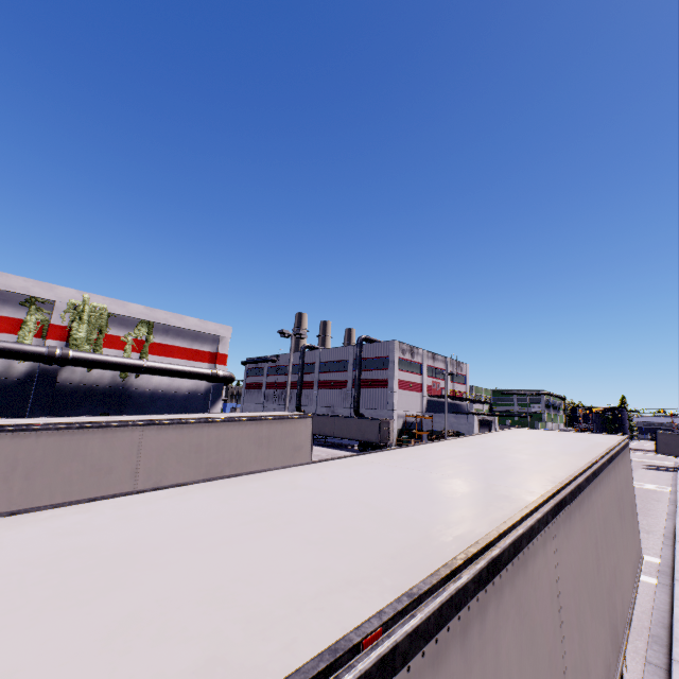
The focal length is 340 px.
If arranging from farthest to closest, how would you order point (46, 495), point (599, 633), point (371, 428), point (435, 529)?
point (371, 428) > point (46, 495) > point (599, 633) > point (435, 529)

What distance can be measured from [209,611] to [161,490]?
6.92 feet

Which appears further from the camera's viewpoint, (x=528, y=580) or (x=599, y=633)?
(x=599, y=633)

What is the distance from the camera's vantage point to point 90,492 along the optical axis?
1027 cm

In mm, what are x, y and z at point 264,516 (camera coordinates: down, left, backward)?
(1333, 565, -2562)

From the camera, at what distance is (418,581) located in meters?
1.68

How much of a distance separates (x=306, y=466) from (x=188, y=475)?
9.99 m

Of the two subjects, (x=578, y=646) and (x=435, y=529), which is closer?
(x=435, y=529)

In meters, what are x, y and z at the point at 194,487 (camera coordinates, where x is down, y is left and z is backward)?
(1.45, 1.41, -3.32)

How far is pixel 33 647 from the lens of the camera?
1212 mm

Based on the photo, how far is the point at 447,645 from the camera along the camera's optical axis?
1.68 meters

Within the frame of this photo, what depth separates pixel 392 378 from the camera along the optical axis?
48.5m

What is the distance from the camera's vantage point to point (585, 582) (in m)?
3.82

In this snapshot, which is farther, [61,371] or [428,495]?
[61,371]

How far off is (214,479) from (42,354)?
22558mm

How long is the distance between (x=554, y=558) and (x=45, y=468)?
1226 cm

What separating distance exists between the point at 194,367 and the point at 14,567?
85.6 feet

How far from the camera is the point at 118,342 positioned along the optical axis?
23.7 metres

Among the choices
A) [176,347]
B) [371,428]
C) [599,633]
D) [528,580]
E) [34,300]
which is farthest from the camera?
[371,428]

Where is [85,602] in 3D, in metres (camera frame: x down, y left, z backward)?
(1.15, 1.11, -1.48)

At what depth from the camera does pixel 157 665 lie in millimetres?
1141

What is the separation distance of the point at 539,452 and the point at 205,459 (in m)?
11.3

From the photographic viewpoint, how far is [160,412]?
2519 cm
